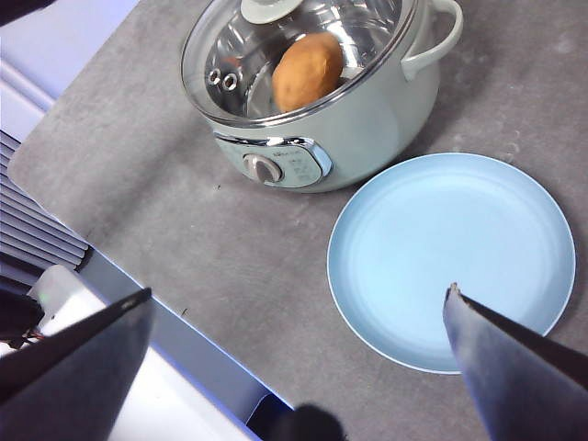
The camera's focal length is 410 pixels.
Where is the potato at pixel (307, 73) relative to my fingertips, in my own frame?
A. right 0.7 cm, down 5.9 cm, forward 31.4 cm
B. right 0.7 cm, up 5.9 cm, forward 31.4 cm
B
Determine if the end effector, advanced 50 cm along its pointing direction, would still be short of the knob at pixel (264, 170).
A. No
B. Yes
A
Is the gripper pointing at the knob at pixel (264, 170) tightly enough, meaning within 2.4 cm?
A. Yes
B. No
B
how far do I still have to push forward to be even with the matte blue plate at pixel (442, 220)
A. 24.5 cm
B. 17.0 cm
A
